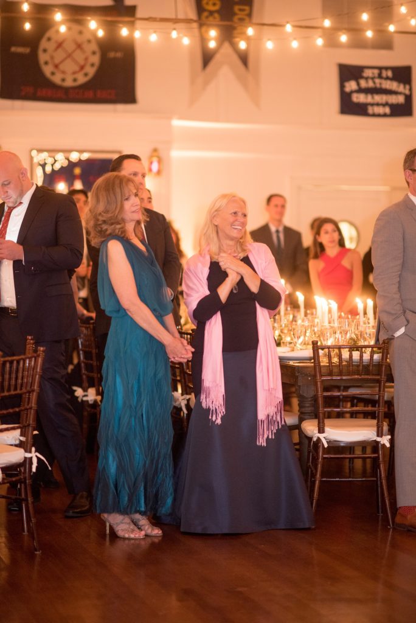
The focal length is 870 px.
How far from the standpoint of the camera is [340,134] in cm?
1142

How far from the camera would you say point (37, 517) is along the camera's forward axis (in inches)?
189

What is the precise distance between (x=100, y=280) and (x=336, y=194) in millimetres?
7671

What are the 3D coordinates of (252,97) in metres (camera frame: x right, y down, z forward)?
(0.58, -2.75, 11.19)

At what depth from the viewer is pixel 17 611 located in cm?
330

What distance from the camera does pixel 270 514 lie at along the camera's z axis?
4465mm

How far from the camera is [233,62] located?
11078mm

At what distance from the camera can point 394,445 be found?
4.98 metres

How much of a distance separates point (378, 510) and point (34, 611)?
7.23ft

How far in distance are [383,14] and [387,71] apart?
80cm

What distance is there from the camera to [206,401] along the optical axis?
14.5 ft

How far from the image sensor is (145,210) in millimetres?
5211

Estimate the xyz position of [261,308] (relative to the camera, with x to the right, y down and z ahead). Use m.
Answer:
(0.28, -0.02, 4.54)

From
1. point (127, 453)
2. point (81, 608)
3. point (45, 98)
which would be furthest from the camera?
point (45, 98)

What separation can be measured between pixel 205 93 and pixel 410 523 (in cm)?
765

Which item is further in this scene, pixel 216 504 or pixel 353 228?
pixel 353 228

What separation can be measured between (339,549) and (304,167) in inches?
313

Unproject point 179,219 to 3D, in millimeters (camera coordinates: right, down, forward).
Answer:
(-361, -1176, 11094)

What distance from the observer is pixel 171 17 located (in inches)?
408

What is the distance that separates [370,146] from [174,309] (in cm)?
695

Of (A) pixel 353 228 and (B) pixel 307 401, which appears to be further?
(A) pixel 353 228

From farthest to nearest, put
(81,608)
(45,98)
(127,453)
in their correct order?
(45,98), (127,453), (81,608)

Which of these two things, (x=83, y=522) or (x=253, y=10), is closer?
(x=83, y=522)
